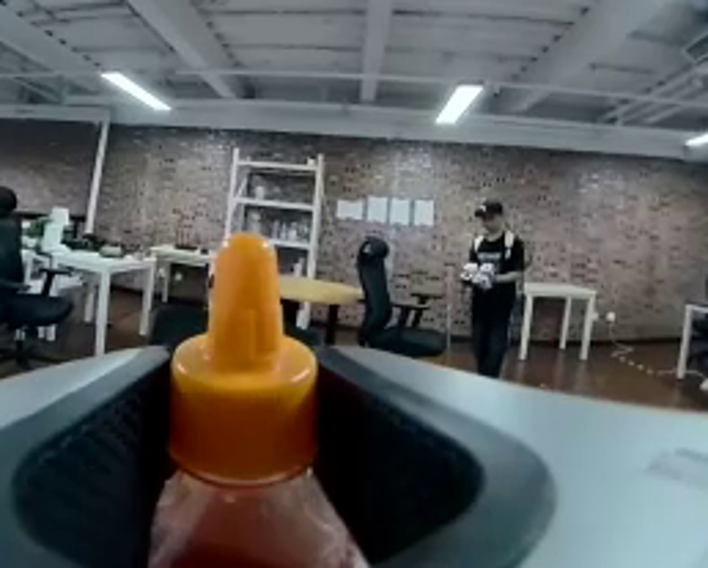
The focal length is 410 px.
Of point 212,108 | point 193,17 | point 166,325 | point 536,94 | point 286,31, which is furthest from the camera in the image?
point 212,108

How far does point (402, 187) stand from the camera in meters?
4.923

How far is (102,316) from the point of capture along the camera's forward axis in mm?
3139

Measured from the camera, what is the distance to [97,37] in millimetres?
3012

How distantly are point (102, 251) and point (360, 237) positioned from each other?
2.844 meters

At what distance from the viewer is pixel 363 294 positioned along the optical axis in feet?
10.357

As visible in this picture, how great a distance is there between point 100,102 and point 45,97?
82.7cm

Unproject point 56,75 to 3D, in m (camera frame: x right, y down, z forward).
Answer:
(-3.219, -2.140, 3.325)

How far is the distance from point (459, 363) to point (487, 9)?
316.6 cm

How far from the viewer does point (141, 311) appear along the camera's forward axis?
449.1 cm

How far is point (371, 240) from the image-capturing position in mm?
3182

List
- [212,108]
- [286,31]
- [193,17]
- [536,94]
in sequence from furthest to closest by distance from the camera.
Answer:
[212,108] → [536,94] → [286,31] → [193,17]

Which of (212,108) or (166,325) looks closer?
(166,325)

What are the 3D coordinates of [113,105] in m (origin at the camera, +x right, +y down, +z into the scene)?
(-3.006, -2.153, 4.296)

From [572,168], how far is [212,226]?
445.4 centimetres

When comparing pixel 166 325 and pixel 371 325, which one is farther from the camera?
pixel 371 325

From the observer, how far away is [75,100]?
4.116m

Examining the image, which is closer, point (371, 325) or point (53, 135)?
point (371, 325)

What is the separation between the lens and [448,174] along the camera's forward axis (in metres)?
4.948

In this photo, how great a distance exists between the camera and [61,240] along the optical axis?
314.1cm

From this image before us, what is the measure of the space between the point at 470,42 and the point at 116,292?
16.552 feet

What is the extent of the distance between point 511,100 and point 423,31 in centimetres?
166.3

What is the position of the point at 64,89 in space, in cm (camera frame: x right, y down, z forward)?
(-361.0, -230.0, 394.3)
